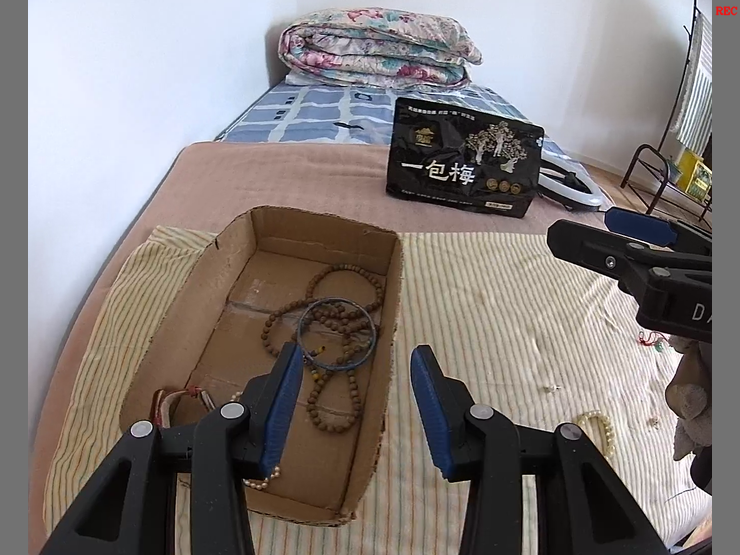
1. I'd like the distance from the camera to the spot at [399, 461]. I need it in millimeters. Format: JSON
{"estimate_mm": 216}
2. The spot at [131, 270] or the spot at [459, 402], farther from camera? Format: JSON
{"estimate": "spot at [131, 270]"}
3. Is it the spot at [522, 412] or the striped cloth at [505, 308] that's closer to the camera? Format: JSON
{"estimate": "spot at [522, 412]"}
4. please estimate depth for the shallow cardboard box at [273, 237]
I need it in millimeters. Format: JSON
{"estimate_mm": 330}
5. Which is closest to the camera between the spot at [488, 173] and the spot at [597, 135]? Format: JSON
{"estimate": "spot at [488, 173]"}
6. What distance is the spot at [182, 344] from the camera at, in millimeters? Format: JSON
{"estimate_mm": 223}
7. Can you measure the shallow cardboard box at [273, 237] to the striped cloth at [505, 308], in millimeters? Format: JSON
{"estimate_mm": 272}
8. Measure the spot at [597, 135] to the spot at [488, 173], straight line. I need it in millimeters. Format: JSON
{"estimate_mm": 1879}
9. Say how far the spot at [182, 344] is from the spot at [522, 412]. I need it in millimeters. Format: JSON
{"estimate_mm": 308}
